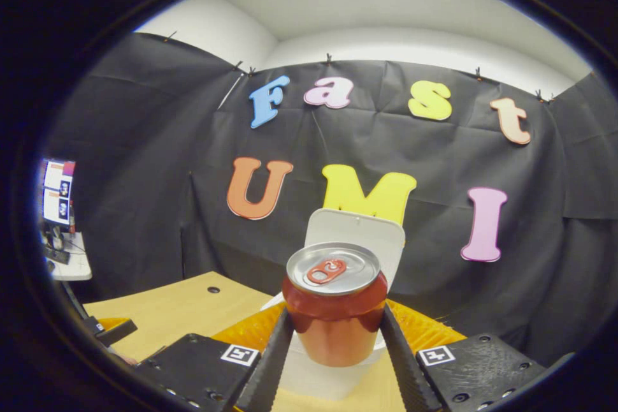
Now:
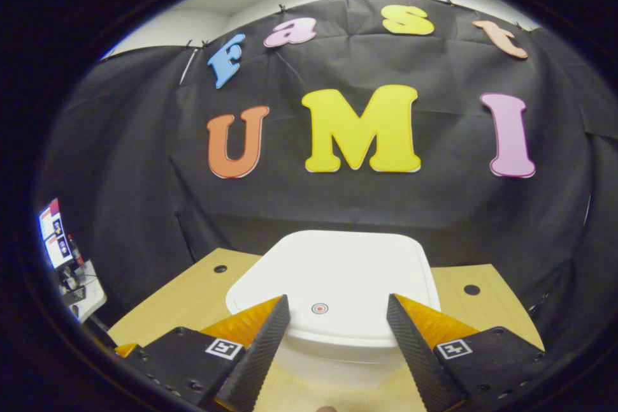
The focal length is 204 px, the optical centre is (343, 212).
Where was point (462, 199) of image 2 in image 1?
[432, 276]
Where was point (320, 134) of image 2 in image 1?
[330, 204]
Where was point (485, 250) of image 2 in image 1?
[447, 316]
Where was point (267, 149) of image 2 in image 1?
[283, 204]
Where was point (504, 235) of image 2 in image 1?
[464, 307]
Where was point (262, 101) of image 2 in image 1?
[289, 157]
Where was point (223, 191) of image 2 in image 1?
[234, 225]
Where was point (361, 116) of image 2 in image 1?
[367, 196]
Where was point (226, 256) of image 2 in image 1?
[220, 281]
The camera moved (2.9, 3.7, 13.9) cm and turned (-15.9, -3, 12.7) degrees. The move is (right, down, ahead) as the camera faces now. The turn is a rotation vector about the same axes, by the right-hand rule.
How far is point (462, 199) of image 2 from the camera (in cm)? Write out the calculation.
In image 1: (432, 276)
Lens distortion: too large to triangulate
Depth by eye ≈ 54.0 cm
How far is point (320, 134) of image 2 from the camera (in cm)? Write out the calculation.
In image 1: (330, 204)
Lens distortion: too large to triangulate
Depth by eye ≈ 59.3 cm
